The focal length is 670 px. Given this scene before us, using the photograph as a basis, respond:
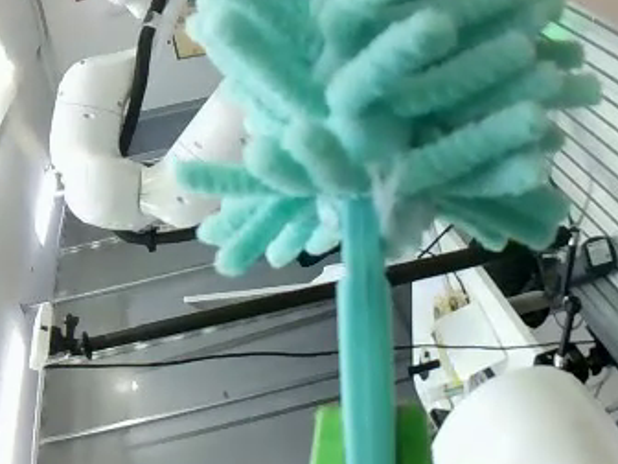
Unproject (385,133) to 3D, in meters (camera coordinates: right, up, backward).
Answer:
(0.014, 0.018, -0.122)

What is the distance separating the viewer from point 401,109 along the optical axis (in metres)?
0.122

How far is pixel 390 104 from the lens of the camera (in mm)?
122

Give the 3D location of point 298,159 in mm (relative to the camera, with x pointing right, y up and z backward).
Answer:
(-2, 13, -123)

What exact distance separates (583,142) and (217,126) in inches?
19.05

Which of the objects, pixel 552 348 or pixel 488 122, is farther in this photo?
pixel 552 348

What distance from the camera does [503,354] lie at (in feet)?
2.974

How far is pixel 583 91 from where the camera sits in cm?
13.1

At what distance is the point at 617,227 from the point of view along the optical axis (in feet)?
2.533

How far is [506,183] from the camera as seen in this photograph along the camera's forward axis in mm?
126

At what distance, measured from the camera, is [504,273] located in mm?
972

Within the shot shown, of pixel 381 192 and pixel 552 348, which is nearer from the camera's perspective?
pixel 381 192

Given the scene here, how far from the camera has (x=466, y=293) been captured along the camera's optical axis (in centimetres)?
102.0

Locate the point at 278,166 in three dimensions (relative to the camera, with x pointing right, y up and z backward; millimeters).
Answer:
(-6, 13, -128)

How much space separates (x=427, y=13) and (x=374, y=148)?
0.026m

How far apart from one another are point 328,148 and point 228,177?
0.031m

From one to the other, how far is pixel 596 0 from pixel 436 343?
0.711 meters

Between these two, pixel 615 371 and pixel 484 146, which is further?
pixel 615 371

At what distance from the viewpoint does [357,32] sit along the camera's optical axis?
12.1 cm

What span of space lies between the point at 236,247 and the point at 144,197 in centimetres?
82.4
